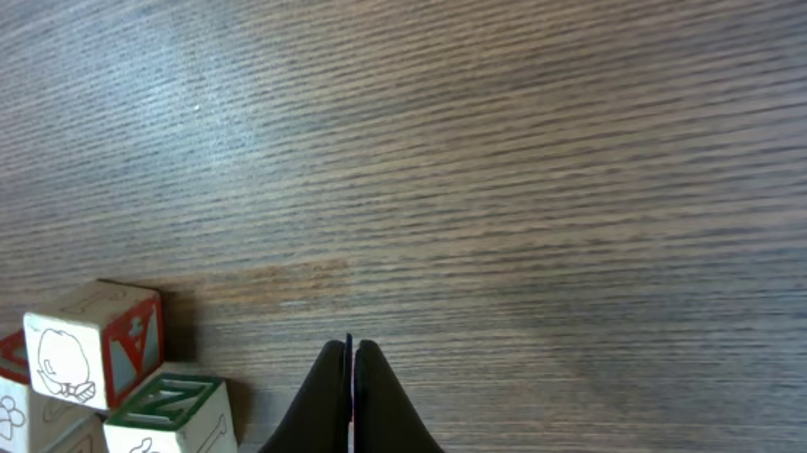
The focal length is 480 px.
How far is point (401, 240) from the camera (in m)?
0.14
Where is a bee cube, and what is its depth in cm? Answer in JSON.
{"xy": [95, 329], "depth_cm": 14.3}
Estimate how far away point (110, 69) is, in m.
0.16
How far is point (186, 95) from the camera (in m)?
0.15
